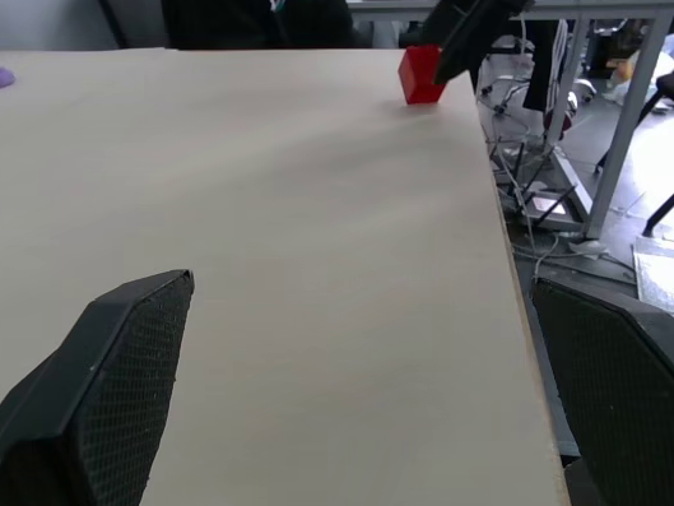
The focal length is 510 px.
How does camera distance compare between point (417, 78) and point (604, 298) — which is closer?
point (604, 298)

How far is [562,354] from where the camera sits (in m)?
0.091

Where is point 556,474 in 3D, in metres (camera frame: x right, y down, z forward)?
(0.068, 0.069, 0.155)

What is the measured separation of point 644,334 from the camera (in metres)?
0.071

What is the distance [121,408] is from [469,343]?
16.3 cm

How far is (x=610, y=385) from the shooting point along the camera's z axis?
0.250ft

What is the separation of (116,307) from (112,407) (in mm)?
16

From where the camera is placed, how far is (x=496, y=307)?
0.737 feet

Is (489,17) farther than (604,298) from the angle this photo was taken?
Yes

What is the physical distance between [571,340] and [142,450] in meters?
0.073

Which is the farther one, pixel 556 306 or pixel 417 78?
pixel 417 78

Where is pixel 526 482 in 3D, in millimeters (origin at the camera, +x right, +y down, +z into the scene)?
(58, 70, 152)

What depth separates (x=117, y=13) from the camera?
108.1 cm

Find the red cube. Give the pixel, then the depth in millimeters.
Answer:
(419, 75), 430 millimeters

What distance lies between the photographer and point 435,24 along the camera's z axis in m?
0.439

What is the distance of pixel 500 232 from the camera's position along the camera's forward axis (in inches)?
10.96

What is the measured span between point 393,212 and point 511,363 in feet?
0.424

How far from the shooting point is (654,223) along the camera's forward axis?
165.7 centimetres
